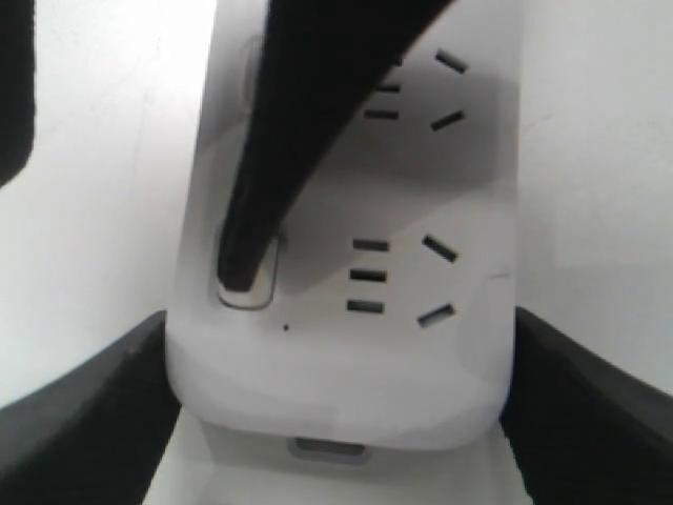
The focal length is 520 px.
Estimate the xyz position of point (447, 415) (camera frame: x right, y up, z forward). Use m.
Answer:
(0.021, -0.035, 0.099)

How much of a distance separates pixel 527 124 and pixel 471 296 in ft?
0.212

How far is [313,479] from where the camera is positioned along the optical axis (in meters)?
0.126

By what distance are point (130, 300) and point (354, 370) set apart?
6.8 cm

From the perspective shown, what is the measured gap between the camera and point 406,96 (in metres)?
0.115

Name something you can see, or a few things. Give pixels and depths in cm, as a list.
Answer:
- strip (346, 368): 10.1 cm
- end switch (262, 297): 10.5 cm

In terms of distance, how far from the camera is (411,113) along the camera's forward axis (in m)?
0.114

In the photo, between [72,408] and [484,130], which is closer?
[72,408]

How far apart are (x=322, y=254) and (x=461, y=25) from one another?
61mm

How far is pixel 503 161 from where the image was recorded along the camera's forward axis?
110mm

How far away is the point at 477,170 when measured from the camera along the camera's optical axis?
0.109 m

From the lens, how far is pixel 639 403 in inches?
3.01

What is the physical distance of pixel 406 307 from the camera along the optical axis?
10.3 centimetres

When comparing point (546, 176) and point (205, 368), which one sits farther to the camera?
point (546, 176)

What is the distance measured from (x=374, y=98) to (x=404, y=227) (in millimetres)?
31

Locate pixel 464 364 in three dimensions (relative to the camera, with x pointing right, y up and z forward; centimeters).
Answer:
(2.5, -2.6, 10.1)

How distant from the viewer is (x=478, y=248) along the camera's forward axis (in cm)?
10.6

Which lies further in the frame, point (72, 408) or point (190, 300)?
point (190, 300)
